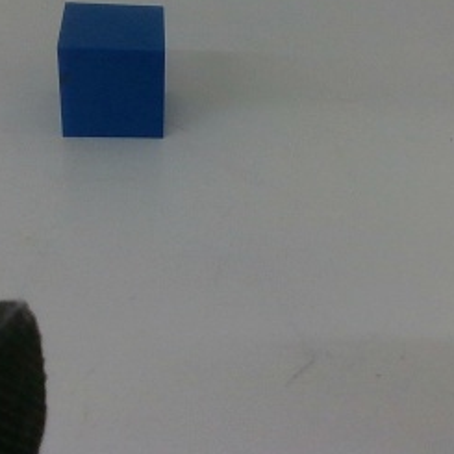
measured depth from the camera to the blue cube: 40.5 cm.
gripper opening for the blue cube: 5.0 cm.
